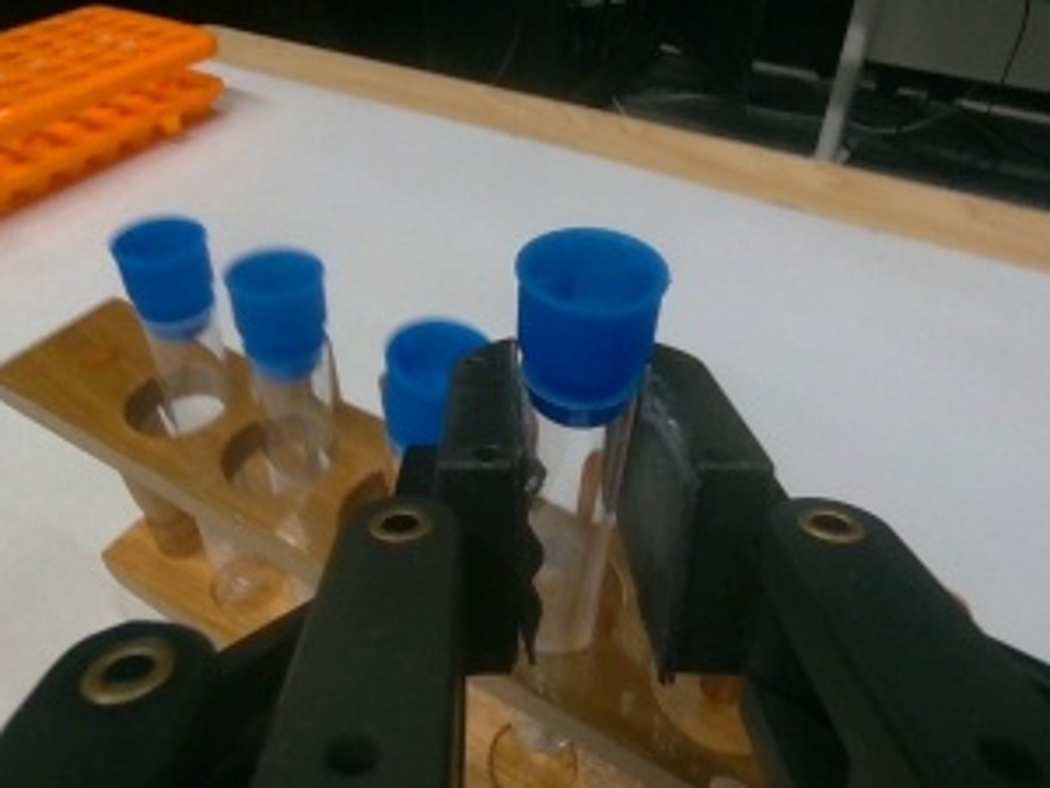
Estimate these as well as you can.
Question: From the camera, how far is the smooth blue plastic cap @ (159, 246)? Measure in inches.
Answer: Around 5.4 in

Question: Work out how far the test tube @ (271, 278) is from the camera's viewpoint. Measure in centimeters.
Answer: Around 12.7 cm

